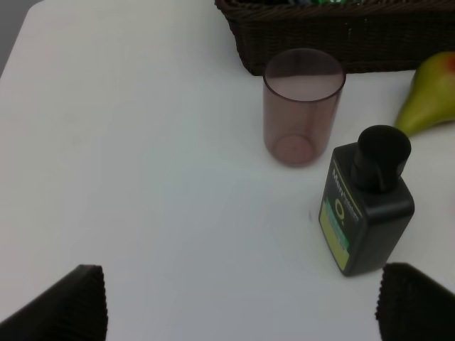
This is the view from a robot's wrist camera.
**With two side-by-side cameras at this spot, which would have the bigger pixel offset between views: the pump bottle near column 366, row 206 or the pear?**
The pump bottle

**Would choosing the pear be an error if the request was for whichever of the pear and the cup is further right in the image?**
No

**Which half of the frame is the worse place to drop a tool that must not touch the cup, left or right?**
Right

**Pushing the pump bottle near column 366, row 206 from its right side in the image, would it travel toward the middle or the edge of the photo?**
The middle

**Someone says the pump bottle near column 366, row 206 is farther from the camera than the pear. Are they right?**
No

